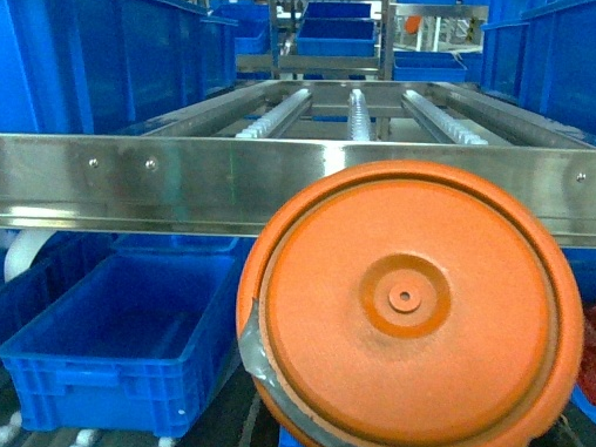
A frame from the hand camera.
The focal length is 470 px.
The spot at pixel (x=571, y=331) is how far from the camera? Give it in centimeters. 6.3 cm
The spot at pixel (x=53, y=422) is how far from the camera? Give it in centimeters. 83.9 cm
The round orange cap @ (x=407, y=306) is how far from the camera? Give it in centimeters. 6.6 cm
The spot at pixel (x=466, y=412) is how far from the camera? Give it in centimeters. 6.2 cm
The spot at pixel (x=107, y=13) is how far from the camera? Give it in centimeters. 53.0 cm
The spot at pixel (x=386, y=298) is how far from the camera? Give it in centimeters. 6.7 cm
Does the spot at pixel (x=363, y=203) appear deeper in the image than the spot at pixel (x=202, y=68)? Nope
